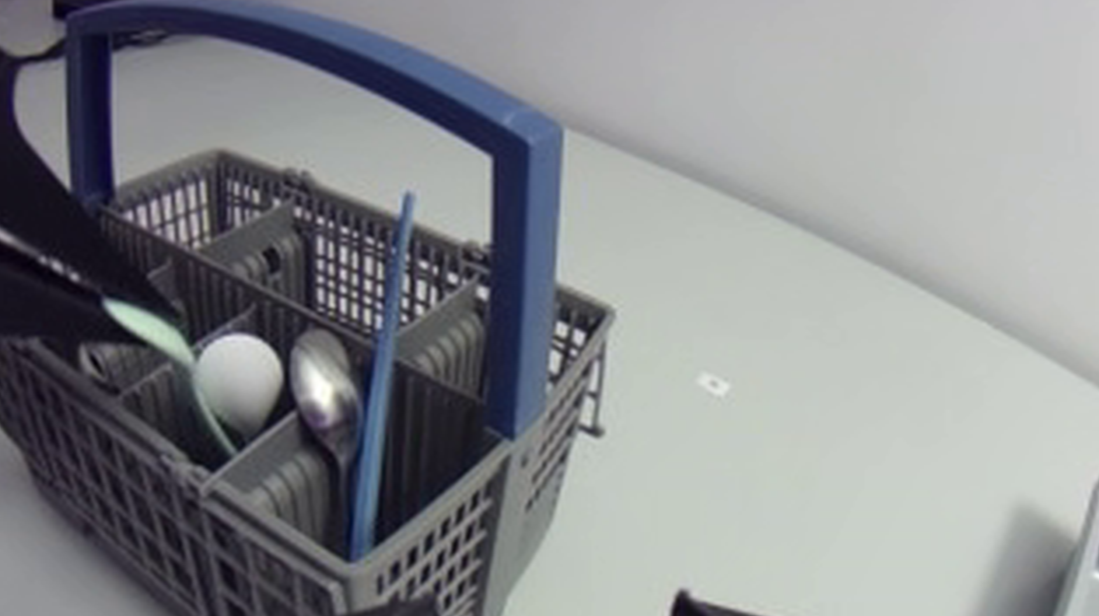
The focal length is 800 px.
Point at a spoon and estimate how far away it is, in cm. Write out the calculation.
Position in the image: (327, 393)
Endpoints: (307, 335), (350, 464)
Apparent size = √((350 - 307)² + (464 - 335)²) = 136 px
Real size ≈ 4.2 cm
Distance = focal length × real size / apparent size = 800 × 4.2 / 136 = 24.7 cm
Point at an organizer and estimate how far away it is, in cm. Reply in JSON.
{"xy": [257, 243], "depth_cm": 32.3}
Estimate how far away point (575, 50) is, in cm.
70.9
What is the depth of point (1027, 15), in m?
0.475
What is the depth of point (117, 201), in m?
0.306
